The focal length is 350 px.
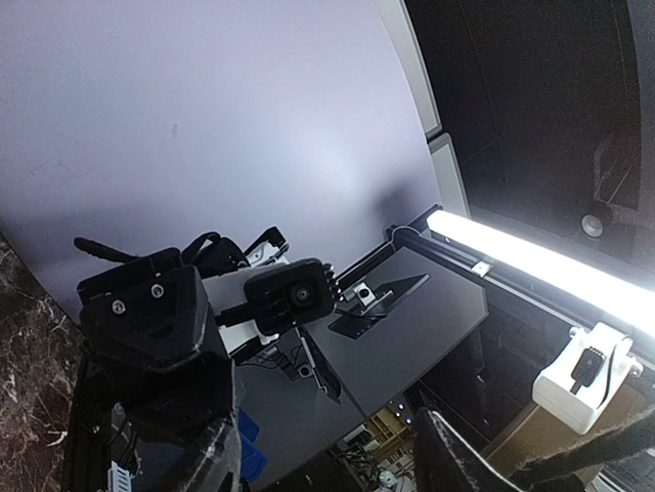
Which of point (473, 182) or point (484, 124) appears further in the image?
point (473, 182)

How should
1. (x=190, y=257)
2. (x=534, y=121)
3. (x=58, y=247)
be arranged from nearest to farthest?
(x=190, y=257) < (x=58, y=247) < (x=534, y=121)

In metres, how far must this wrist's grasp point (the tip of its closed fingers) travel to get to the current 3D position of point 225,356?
0.112

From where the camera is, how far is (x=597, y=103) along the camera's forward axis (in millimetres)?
1607

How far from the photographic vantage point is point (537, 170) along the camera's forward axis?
231.0cm

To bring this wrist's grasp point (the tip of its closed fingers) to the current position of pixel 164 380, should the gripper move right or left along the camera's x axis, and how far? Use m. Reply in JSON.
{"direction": "left", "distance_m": 0.086}

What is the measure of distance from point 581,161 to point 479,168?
1.056m

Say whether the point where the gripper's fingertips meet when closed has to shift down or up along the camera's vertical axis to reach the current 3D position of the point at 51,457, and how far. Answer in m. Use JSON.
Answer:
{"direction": "down", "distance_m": 0.214}

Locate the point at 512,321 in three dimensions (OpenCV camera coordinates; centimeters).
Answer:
(211.4, 80.4, 339.4)

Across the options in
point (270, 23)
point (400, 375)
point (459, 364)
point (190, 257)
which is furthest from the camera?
point (459, 364)

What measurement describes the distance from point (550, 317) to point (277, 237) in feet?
1.571

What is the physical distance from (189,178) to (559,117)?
2423 mm

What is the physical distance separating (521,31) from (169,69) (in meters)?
2.417

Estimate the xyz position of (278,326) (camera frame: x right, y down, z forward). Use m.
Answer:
(-0.024, 0.046, 0.202)

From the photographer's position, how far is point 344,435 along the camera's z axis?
143.5cm

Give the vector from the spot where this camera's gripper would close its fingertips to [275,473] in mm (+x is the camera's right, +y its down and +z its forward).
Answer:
(-194, 943, 1240)

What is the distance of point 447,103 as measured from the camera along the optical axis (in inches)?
113.09

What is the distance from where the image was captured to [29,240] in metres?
0.546

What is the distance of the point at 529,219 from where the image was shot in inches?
101.67

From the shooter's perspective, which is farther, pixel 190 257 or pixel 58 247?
pixel 58 247

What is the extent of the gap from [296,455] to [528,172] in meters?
2.536

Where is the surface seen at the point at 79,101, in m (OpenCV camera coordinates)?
(-0.457, -0.277, 0.522)

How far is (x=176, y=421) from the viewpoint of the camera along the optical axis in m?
0.138

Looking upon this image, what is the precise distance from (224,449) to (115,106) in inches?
27.03

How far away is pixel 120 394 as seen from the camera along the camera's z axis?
152 millimetres

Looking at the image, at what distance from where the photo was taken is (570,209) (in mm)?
2153

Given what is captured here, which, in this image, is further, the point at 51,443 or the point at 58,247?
the point at 58,247
